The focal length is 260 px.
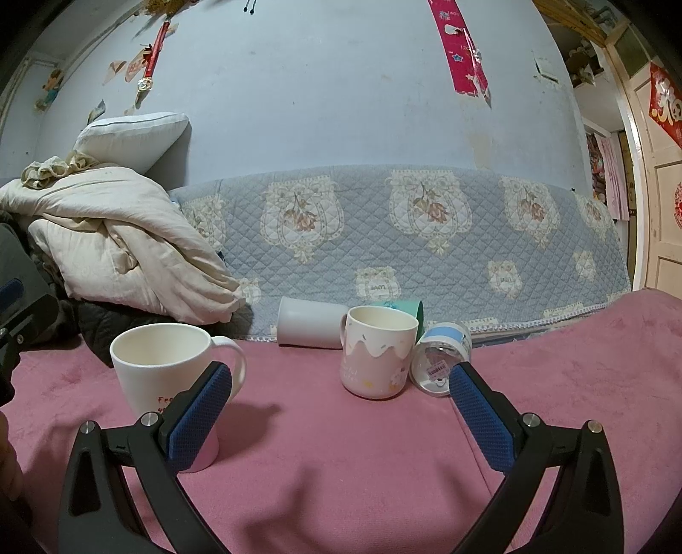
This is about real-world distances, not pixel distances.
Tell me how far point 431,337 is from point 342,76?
2.347ft

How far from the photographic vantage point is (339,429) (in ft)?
0.742

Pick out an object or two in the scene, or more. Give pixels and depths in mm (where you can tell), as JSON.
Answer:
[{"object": "plain white cup", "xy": [309, 322], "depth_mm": 394}, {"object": "blue-banded cup", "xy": [440, 360], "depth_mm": 300}, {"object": "quilted blue cover", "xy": [404, 239], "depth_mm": 534}, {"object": "pink drip-pattern mug", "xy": [377, 352], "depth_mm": 260}, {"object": "green cup", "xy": [408, 311]}]

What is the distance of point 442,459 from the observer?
18.0cm

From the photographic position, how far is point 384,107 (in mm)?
578

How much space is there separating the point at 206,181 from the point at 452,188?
671mm

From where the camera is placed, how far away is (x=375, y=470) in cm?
17.4

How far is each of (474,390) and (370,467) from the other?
148 millimetres

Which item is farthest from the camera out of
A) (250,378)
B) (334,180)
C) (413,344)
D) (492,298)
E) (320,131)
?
(320,131)

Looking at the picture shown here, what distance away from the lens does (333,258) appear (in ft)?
1.802

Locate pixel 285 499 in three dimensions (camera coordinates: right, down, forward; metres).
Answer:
(-0.040, 0.154, 0.140)

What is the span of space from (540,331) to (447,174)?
1.347 ft

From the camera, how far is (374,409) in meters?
0.260

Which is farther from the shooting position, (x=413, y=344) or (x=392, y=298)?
(x=392, y=298)

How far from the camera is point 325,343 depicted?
0.401 meters

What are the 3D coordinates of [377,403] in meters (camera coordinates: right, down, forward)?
(0.041, 0.130, 0.270)

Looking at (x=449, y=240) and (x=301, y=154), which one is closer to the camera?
(x=449, y=240)

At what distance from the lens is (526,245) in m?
0.503
